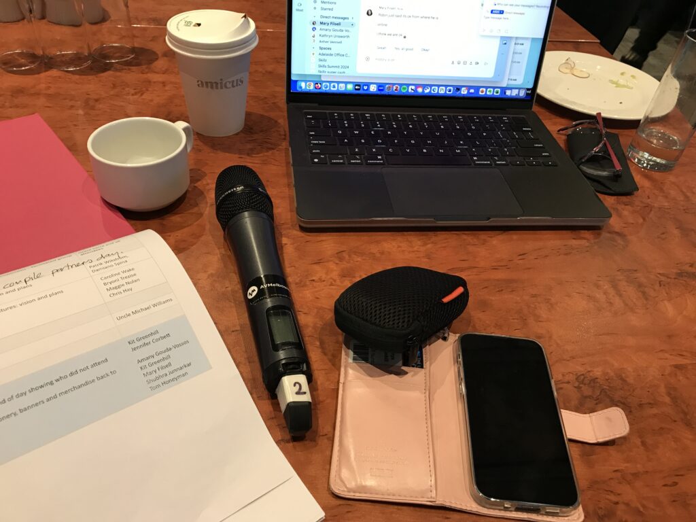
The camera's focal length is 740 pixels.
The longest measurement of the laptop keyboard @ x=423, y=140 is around 26.7 cm.
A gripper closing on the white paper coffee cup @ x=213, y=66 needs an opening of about 7.3 cm.
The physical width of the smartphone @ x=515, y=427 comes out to 7.2 cm.
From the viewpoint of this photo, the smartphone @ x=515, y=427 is 57.0 cm away.
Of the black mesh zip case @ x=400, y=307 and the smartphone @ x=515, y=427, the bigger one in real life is the smartphone.
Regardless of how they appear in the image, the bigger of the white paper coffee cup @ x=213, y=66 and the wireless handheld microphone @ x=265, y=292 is the wireless handheld microphone.
